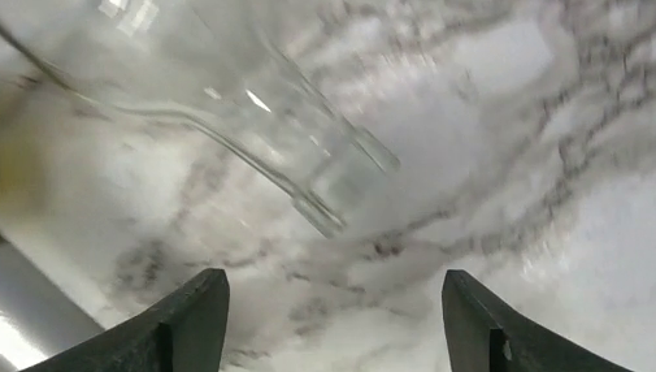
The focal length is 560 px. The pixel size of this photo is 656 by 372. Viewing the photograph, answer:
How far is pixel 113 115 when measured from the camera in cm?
20.3

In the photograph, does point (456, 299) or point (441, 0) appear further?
point (441, 0)

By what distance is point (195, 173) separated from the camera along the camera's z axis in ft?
0.662

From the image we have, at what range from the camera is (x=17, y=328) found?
161 millimetres

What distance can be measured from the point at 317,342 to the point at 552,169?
102 mm

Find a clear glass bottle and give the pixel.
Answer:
[195, 66]

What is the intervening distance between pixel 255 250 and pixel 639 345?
0.458 ft

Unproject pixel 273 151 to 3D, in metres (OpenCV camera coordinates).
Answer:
(-0.019, -0.012, 0.197)

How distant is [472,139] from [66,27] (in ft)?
0.475

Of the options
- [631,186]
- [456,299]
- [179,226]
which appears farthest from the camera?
[179,226]

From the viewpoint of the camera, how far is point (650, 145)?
18.2 centimetres

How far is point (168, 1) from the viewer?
7.74 inches

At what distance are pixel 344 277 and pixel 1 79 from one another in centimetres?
14.0

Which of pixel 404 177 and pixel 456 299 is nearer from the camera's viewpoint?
pixel 456 299

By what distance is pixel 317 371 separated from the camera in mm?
204

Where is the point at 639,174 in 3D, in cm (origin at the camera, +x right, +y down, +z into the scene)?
(10.5, -0.4, 18.3)

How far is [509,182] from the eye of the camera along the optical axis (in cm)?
18.9

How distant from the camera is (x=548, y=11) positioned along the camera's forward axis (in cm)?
18.2
